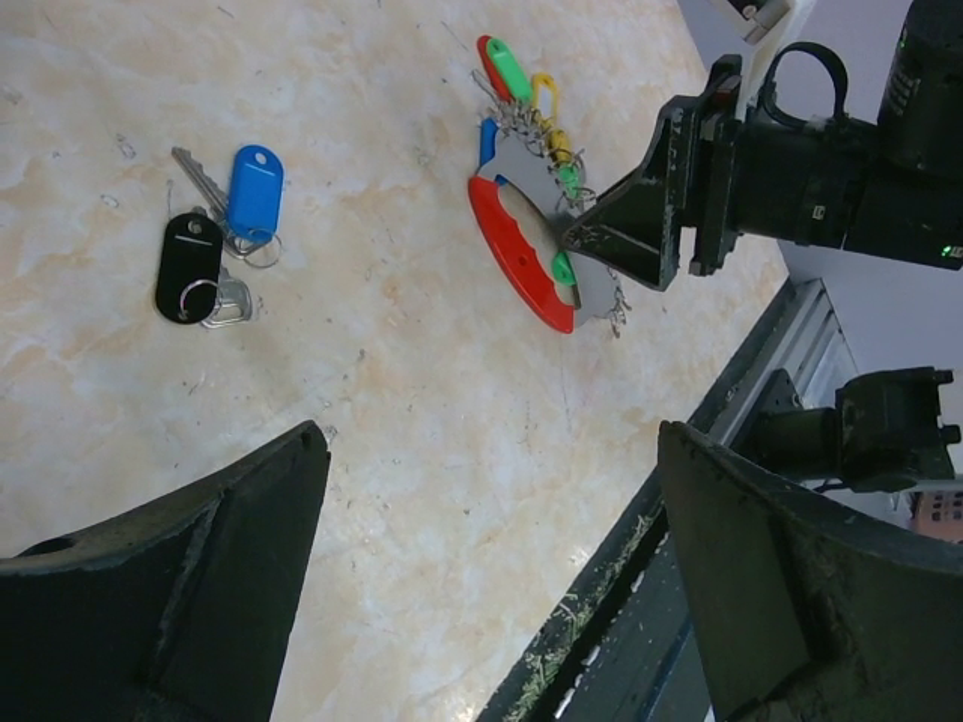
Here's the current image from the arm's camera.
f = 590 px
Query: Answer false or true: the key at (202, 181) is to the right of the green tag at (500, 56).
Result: false
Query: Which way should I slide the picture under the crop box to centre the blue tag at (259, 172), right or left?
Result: right
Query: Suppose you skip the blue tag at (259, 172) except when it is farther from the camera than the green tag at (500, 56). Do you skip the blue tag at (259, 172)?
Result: yes
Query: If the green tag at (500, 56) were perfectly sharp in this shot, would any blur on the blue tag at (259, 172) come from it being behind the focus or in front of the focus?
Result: in front of the focus
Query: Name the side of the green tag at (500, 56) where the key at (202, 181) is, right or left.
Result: left
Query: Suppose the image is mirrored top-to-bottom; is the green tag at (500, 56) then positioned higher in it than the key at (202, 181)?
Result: no
